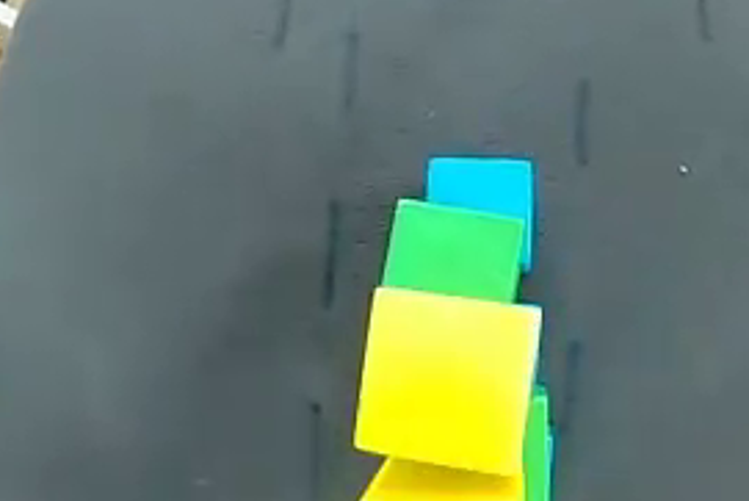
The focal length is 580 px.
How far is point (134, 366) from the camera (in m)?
0.208
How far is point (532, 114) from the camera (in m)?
0.192
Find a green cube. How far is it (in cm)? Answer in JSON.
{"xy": [446, 250], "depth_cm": 13.3}
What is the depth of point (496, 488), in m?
0.103
